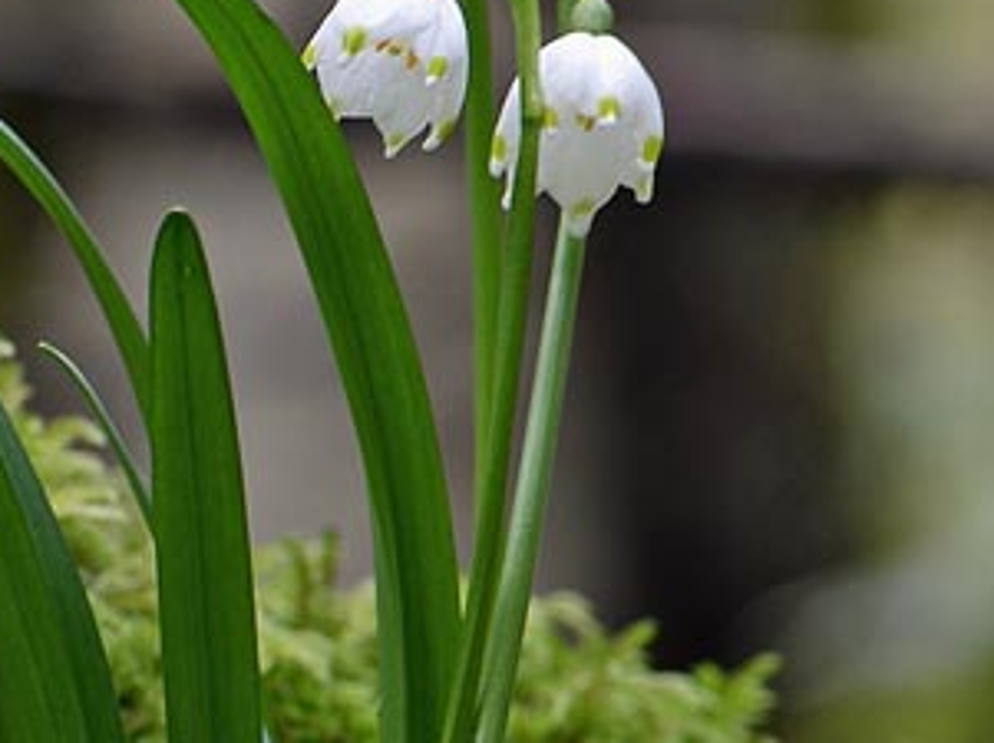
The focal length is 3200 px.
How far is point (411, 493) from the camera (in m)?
0.354
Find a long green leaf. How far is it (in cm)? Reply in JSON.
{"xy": [401, 549], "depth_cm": 35.6}
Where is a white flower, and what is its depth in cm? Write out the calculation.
Pixel: (586, 127)
Endpoints: (572, 226), (609, 34)
Span in the image = sqrt((609 - 572)**2 + (226 - 34)**2) = 196 px
Real span ~ 2.0 cm
Distance = focal length * real span / span in the image = 3200 * 2.0 / 196 = 32.7 cm
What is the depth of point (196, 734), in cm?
34.5
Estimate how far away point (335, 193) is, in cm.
34.6
